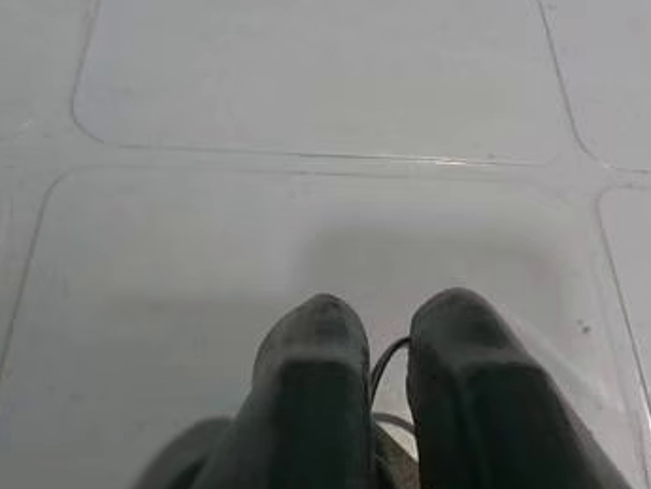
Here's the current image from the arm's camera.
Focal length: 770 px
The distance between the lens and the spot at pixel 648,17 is 220 millimetres.
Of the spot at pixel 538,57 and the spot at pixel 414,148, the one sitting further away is the spot at pixel 538,57.
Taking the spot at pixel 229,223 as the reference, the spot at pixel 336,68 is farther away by 32 millimetres.
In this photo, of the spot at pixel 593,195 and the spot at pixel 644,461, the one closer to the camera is the spot at pixel 644,461.
